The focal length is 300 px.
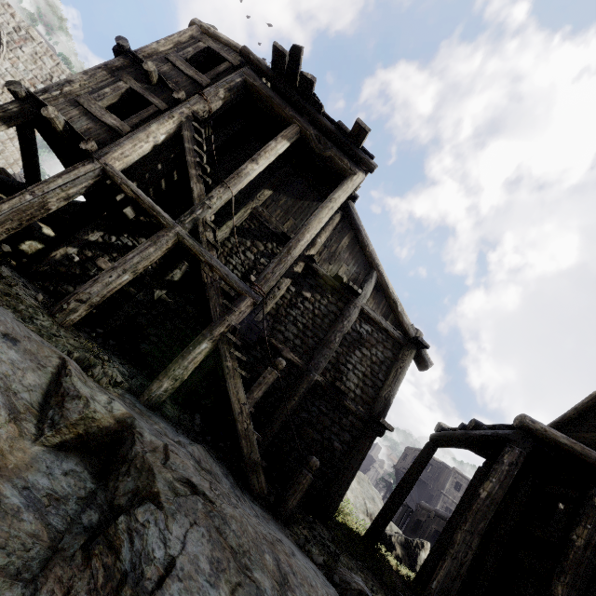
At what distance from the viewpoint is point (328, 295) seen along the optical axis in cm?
988

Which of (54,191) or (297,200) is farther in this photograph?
(297,200)

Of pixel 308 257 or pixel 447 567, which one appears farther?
pixel 308 257

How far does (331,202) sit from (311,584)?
7753 mm

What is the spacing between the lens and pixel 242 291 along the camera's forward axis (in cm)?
684

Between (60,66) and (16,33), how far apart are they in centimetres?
193

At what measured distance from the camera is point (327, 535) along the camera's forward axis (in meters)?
7.00

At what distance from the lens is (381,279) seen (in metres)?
10.5

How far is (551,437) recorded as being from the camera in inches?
292

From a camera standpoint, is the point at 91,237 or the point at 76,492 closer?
the point at 76,492

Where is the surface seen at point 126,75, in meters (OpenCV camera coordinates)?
(-4.49, -5.81, 7.79)

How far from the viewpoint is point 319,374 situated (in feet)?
29.4

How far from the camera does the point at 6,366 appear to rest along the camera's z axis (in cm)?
370

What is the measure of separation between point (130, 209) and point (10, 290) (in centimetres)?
413

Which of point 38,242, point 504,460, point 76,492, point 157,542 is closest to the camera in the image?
point 157,542

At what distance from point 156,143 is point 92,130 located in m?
1.45

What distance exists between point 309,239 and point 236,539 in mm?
6216

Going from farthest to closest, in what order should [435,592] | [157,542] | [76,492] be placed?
[435,592], [76,492], [157,542]

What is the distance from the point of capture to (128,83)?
779 cm

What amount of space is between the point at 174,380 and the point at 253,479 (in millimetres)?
2485

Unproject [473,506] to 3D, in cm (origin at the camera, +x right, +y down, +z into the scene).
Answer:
(405, 480, 687)

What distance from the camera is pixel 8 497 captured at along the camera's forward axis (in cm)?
301

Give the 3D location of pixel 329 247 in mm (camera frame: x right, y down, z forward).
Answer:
(1097, -1784, 10477)
